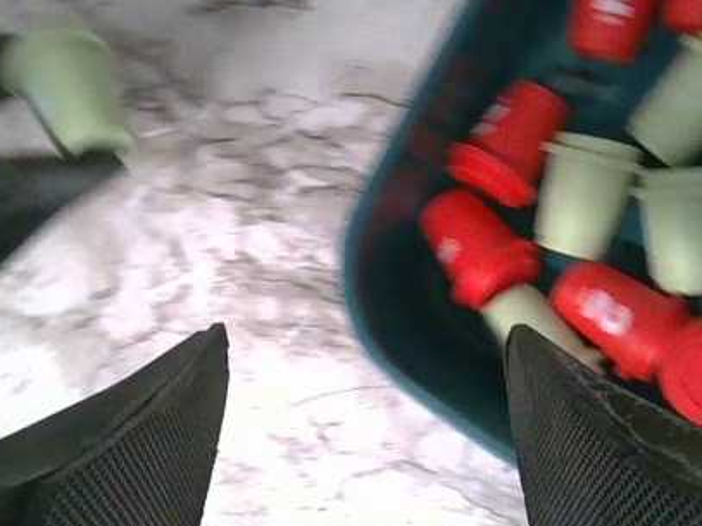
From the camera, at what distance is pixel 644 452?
0.079m

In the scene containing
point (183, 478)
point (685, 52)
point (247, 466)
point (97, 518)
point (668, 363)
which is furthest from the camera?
point (247, 466)

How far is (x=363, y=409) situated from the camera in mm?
308

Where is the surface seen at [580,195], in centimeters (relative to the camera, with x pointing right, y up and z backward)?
(8.4, 2.5, -24.6)

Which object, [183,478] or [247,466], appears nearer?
[183,478]

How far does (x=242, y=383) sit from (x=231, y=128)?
12.6cm

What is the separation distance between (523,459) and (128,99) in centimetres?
30.8

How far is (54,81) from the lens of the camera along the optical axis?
0.225 meters

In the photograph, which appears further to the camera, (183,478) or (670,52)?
(670,52)

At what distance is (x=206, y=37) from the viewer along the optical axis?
0.349 m

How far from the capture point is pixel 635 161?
242 mm

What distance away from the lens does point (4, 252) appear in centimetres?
23.9

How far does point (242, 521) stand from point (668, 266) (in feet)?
0.745

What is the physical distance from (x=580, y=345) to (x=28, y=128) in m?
0.322

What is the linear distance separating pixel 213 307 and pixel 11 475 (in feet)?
0.884

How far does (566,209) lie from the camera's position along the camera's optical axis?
9.80 inches

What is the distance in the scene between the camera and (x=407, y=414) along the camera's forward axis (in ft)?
0.986

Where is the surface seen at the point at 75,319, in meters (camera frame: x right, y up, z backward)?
(-0.150, -0.031, -0.372)

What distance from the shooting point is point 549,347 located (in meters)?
0.127

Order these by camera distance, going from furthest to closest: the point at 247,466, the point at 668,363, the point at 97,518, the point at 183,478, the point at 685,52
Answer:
1. the point at 247,466
2. the point at 685,52
3. the point at 668,363
4. the point at 183,478
5. the point at 97,518

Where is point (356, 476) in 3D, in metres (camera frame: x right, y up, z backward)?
(0.003, -0.098, -0.308)

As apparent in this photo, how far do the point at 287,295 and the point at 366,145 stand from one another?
8.0cm
